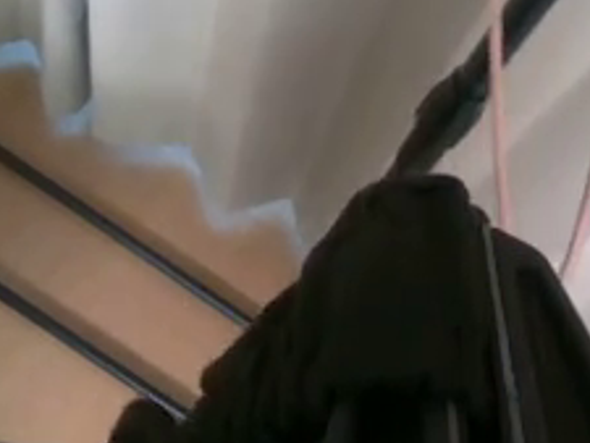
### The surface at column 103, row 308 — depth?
About 1.27 m

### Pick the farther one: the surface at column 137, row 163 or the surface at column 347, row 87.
The surface at column 137, row 163

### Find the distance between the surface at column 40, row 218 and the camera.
About 1.30 m

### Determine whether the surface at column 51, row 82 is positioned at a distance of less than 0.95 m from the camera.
Nope

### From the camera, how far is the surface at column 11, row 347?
About 1.22 m

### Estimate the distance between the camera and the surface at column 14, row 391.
About 1.20 m

